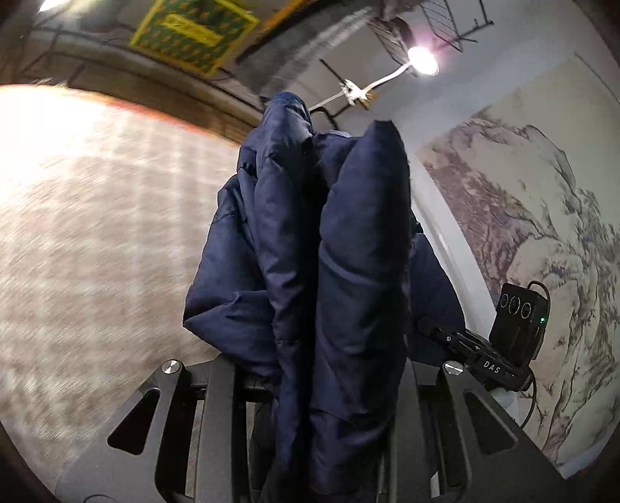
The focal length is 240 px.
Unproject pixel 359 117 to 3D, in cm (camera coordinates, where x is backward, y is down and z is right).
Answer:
(-131.0, -79.1, 28.6)

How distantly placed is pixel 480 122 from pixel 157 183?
55.02 inches

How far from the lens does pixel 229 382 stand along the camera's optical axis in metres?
0.064

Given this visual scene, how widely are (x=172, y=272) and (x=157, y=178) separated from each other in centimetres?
12.7

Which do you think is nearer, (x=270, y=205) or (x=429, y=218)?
(x=270, y=205)

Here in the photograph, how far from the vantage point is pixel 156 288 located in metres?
0.181

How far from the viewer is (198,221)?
0.880ft

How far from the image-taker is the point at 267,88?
632 mm

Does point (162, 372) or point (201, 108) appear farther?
point (201, 108)

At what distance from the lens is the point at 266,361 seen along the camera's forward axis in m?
0.066

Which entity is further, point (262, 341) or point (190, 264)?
point (190, 264)

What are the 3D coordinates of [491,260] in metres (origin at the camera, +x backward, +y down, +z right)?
(-0.876, 0.070, 0.822)

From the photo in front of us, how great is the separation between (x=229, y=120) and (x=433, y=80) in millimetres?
1170

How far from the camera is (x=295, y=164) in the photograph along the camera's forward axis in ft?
0.258

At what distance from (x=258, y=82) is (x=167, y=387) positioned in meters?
0.780

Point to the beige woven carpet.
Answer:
[97, 240]

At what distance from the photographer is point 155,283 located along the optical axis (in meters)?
0.183

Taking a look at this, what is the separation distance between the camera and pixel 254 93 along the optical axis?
631 mm
